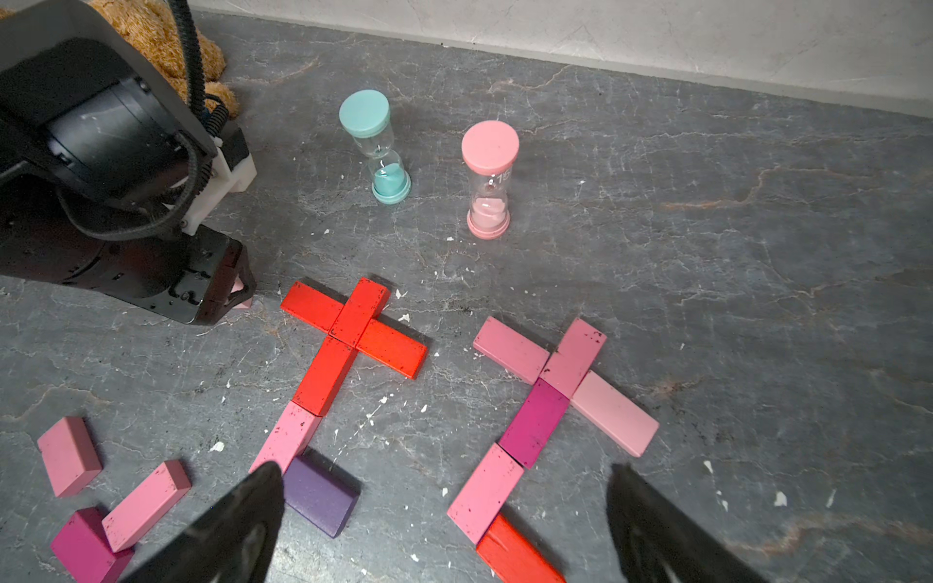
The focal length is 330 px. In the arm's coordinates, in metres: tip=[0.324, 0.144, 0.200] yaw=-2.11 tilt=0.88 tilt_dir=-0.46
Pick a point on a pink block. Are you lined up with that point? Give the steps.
Pink block: pixel (487, 488)
Going straight down, the gripper lands at: (472, 457)
Gap right in the image ≈ 0.011 m
Gap up in the image ≈ -0.020 m
Image right, in the arm's axes = (cos(yaw), sin(yaw)) = (cos(-2.11), sin(-2.11)) = (-0.513, -0.858)
Image up, in the arm's axes = (-sin(yaw), cos(yaw)) = (0.858, -0.513)
Move = gap right · image right + gap up · image up = 0.011 · (-0.513, -0.858) + (-0.020) · (0.858, -0.513) = (-0.023, 0.001) m
Goal = tip + move = (0.324, 0.144) + (-0.023, 0.001) = (0.301, 0.145) m
Distance to move = √((-0.023)² + 0.001²) = 0.023 m
Lined up (within 0.02 m)? 0.023 ≥ 0.02, so no
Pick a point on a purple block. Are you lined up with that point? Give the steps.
Purple block: pixel (539, 416)
Going straight down, the gripper lands at: (472, 457)
Gap right in the image ≈ 0.054 m
Gap up in the image ≈ 0.028 m
Image right, in the arm's axes = (cos(yaw), sin(yaw)) = (cos(-2.11), sin(-2.11)) = (-0.513, -0.858)
Image up, in the arm's axes = (-sin(yaw), cos(yaw)) = (0.858, -0.513)
Move = gap right · image right + gap up · image up = 0.054 · (-0.513, -0.858) + 0.028 · (0.858, -0.513) = (-0.004, -0.061) m
Goal = tip + move = (0.324, 0.144) + (-0.004, -0.061) = (0.320, 0.083) m
Distance to move = √((-0.004)² + (-0.061)²) = 0.061 m
Lined up (within 0.02 m)? 0.061 ≥ 0.02, so no
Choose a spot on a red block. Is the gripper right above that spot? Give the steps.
Red block: pixel (367, 300)
Going straight down, the gripper lands at: (472, 457)
Gap right in the image ≈ -0.096 m
Gap up in the image ≈ 0.123 m
Image right, in the arm's axes = (cos(yaw), sin(yaw)) = (cos(-2.11), sin(-2.11)) = (-0.513, -0.858)
Image up, in the arm's axes = (-sin(yaw), cos(yaw)) = (0.858, -0.513)
Move = gap right · image right + gap up · image up = -0.096 · (-0.513, -0.858) + 0.123 · (0.858, -0.513) = (0.155, 0.019) m
Goal = tip + move = (0.324, 0.144) + (0.155, 0.019) = (0.479, 0.163) m
Distance to move = √(0.155² + 0.019²) = 0.156 m
Lined up (within 0.02 m)? 0.156 ≥ 0.02, so no
